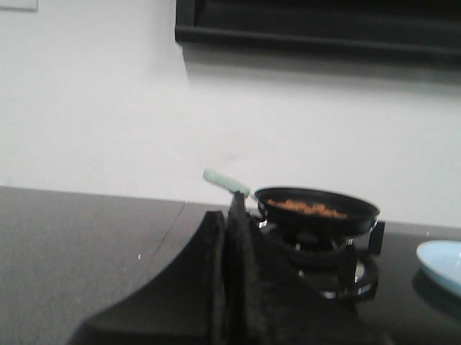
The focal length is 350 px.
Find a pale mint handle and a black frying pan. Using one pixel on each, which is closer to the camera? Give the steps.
Pale mint handle: at (212, 176), depth ≈ 42.6 cm
Black frying pan: at (340, 203), depth ≈ 53.0 cm
Depths: 42.6 < 53.0
Closer: pale mint handle
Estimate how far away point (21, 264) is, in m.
0.431
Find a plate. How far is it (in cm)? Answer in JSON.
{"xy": [439, 256], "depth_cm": 52.4}
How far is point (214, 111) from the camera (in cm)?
73.4
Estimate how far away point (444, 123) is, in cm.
72.3
